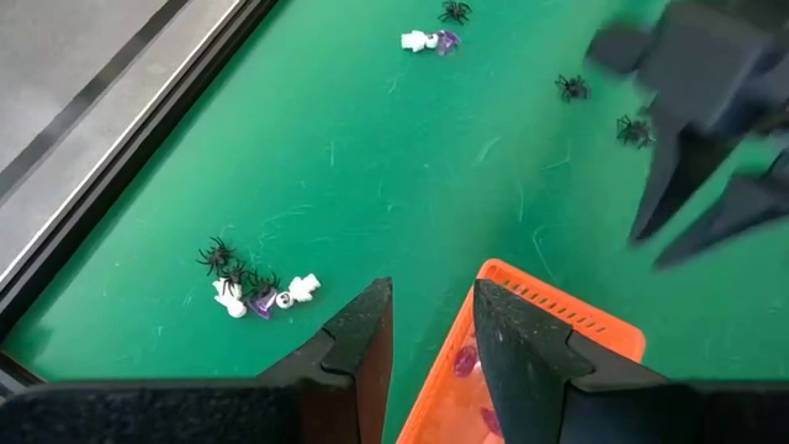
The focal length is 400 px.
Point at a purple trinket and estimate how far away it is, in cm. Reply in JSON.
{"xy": [466, 358], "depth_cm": 30.0}
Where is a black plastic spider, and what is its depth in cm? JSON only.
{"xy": [217, 257], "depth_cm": 33.5}
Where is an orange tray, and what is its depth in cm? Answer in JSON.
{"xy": [453, 417], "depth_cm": 28.9}
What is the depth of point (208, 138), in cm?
37.1
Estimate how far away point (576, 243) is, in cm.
33.1
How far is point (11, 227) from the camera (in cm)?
125.0
